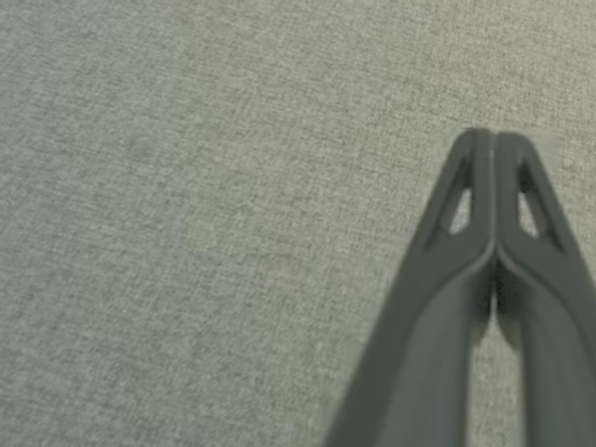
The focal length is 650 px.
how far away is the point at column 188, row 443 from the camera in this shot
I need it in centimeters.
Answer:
Maybe 16.1 cm.
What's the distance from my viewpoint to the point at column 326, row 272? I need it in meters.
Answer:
Roughly 0.175 m.
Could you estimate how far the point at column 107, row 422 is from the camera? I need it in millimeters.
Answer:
About 164 mm from the camera.
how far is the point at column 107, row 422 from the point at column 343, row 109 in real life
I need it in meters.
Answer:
I get 0.100 m.
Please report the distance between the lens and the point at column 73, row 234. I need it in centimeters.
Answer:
Depth: 18.2 cm.
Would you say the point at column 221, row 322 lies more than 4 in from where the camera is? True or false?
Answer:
true
